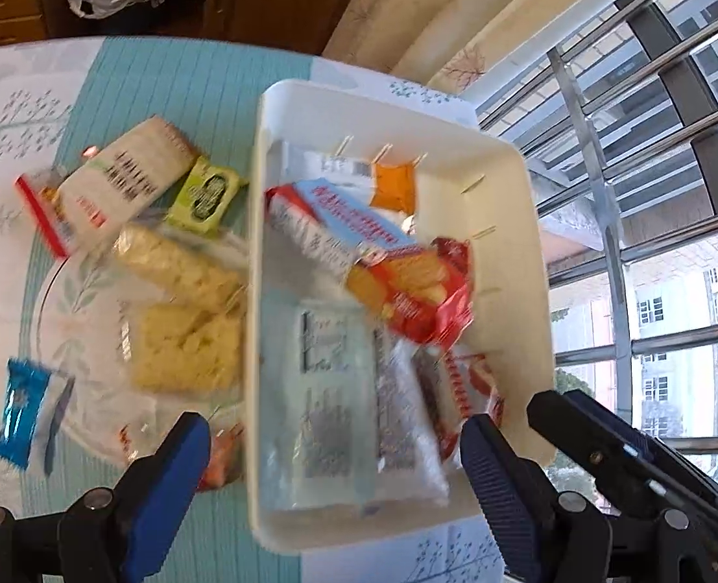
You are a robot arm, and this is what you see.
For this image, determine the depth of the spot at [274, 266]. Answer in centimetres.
29.2 cm
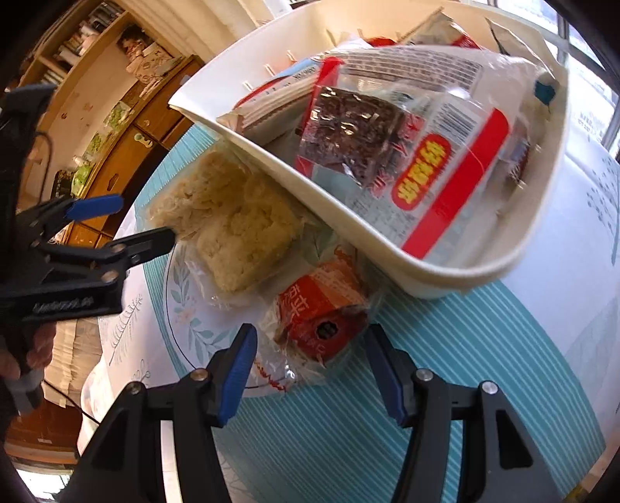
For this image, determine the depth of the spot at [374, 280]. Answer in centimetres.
13.3 cm
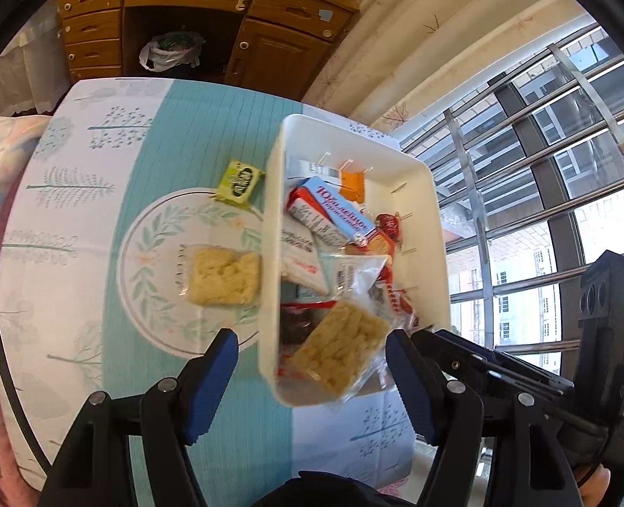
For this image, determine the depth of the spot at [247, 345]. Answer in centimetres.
28.1 cm
